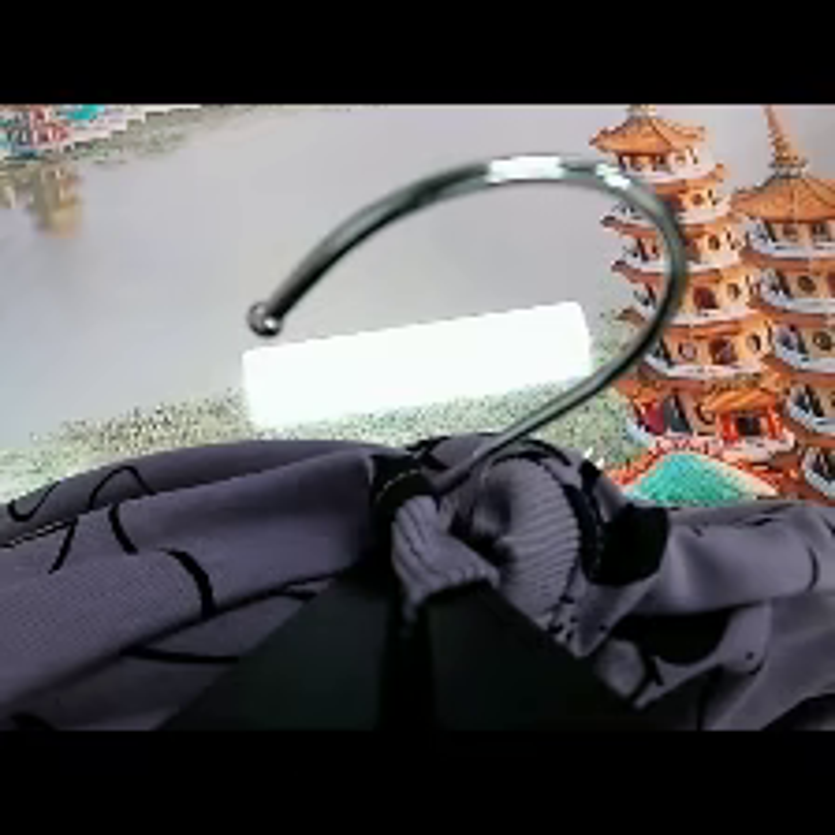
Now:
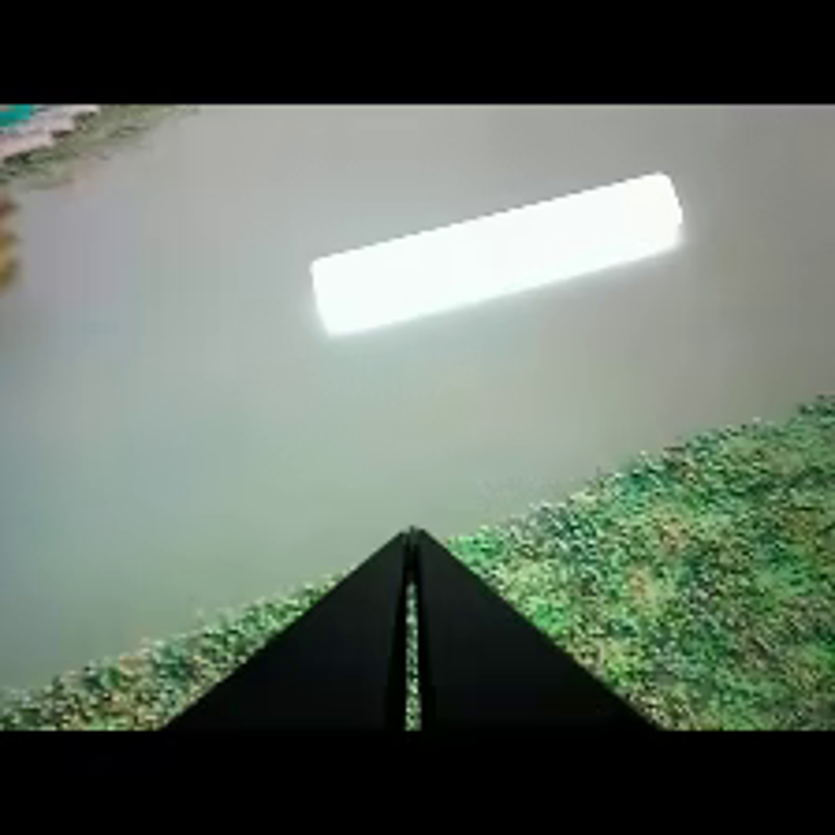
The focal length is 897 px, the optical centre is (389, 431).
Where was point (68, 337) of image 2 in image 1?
[21, 317]
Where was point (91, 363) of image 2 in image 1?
[40, 340]
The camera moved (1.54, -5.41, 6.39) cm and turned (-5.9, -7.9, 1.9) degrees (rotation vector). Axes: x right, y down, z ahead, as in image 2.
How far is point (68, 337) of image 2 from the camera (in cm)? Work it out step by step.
Same point in image 1: (21, 317)
Lens distortion: small
With the camera's turn undone = (21, 317) rotated by (5.9, 7.9, -1.9) degrees = (149, 239)
Parallax in y = 239 - 337 = -98 px
Pixels from centre = 239 - 431 = -192 px
Depth = (focal length · move down - pixels from centre · move ahead) / parallax = (897 · (-5.41) - (-192) · 6.39) / (-98) = (-4852.77 - (-1226.88)) / (-98) = -3625.89 / (-98) = 37.0 cm
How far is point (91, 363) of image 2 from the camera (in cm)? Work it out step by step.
Same point in image 1: (40, 340)
Lens distortion: small
With the camera's turn undone = (40, 340) rotated by (5.9, 7.9, -1.9) degrees = (168, 261)
Parallax in y = 261 - 363 = -102 px
Pixels from centre = 261 - 431 = -170 px
Depth = (focal length · move down - pixels from centre · move ahead) / parallax = (897 · (-5.41) - (-170) · 6.39) / (-102) = (-4852.77 - (-1086.3)) / (-102) = -3766.47 / (-102) = 36.9 cm
